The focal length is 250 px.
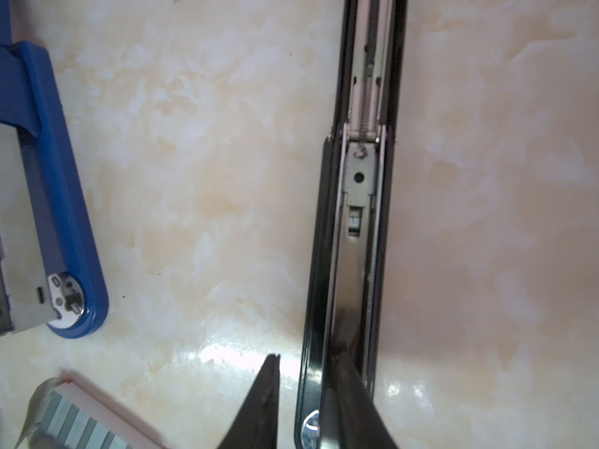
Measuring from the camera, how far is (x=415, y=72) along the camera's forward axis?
115 millimetres

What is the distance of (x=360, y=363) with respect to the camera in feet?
0.322

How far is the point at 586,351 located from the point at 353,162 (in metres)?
0.131

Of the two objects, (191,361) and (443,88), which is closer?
(443,88)

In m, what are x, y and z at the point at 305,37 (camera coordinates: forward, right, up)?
(0.123, 0.003, 0.085)

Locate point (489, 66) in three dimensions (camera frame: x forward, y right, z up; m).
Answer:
(0.110, 0.085, 0.066)

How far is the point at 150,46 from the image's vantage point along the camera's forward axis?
0.136 meters

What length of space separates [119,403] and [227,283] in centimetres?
9.5

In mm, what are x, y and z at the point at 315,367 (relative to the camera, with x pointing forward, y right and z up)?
(101, 6, -54)

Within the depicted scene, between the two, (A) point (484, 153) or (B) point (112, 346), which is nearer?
(A) point (484, 153)

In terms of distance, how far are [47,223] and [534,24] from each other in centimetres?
25.0

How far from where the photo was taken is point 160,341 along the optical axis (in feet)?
0.460

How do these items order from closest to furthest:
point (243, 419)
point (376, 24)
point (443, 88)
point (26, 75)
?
point (243, 419) → point (376, 24) → point (443, 88) → point (26, 75)

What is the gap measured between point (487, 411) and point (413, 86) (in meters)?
0.146

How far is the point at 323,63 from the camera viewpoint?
12.2 centimetres

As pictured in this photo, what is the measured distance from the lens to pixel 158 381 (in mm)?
141

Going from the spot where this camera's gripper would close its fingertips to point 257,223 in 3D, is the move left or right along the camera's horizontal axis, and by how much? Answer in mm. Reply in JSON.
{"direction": "left", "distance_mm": 23}

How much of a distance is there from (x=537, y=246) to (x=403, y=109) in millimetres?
83

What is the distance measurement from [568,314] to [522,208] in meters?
0.048

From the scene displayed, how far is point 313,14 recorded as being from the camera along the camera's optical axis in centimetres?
12.2

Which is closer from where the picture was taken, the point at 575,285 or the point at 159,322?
the point at 575,285

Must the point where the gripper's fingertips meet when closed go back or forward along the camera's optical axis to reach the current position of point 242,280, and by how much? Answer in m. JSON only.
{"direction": "forward", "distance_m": 0.038}

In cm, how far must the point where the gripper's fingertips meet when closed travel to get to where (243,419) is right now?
3.4

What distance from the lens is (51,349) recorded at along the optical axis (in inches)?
5.98

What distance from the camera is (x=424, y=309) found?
0.118 metres

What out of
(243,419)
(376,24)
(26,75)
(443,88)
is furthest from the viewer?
(26,75)

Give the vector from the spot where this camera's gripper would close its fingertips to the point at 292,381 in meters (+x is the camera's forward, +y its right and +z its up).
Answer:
(0.035, -0.005, -0.025)
